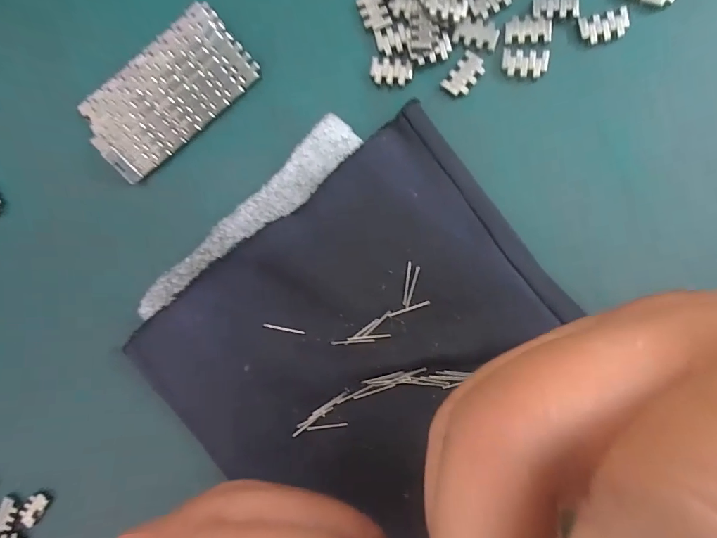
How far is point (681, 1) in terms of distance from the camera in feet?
0.596

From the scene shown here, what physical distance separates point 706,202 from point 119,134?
27.5 cm

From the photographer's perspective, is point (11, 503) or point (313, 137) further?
point (11, 503)

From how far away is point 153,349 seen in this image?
0.681 feet

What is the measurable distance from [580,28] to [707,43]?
54 mm

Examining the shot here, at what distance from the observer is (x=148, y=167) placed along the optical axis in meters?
0.214

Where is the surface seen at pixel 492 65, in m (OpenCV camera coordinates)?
(0.062, -0.094, 0.193)

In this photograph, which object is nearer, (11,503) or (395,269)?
(395,269)

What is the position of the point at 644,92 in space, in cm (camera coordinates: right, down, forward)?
(12.6, -7.8, 18.5)

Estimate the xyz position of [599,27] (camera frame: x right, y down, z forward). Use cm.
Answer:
(10.6, -10.6, 18.5)

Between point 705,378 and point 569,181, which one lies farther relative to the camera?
point 569,181

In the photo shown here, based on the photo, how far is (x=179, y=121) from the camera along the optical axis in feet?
0.685

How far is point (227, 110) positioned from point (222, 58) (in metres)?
0.024

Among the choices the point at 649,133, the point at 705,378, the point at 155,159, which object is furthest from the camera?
the point at 155,159

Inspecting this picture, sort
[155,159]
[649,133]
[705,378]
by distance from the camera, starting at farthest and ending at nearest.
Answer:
[155,159]
[649,133]
[705,378]

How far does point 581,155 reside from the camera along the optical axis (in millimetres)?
188

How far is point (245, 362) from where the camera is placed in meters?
0.200

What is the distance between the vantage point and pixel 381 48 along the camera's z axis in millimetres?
200

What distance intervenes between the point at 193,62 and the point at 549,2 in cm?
16.7

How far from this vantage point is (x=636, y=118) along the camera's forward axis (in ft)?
0.609

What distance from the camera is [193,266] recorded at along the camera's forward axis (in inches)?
8.13

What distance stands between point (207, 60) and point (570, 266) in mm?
196

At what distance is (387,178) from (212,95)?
98 mm
